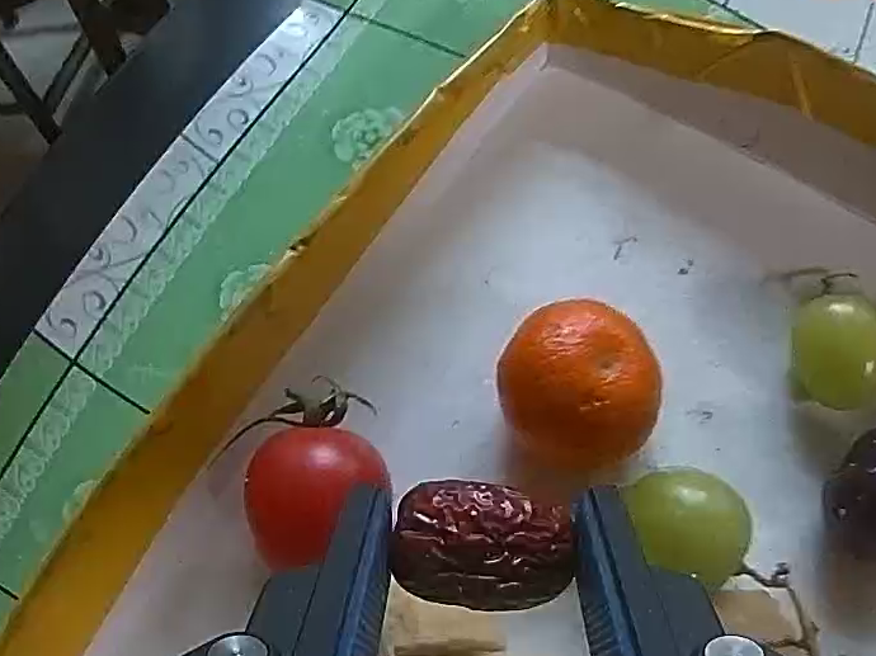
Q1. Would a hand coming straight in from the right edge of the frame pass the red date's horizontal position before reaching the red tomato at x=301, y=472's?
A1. Yes.

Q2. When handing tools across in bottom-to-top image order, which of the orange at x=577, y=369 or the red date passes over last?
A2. The orange.

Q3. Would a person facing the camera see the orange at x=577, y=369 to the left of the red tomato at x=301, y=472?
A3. Yes.

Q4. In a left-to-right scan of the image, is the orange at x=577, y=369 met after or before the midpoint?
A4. After.

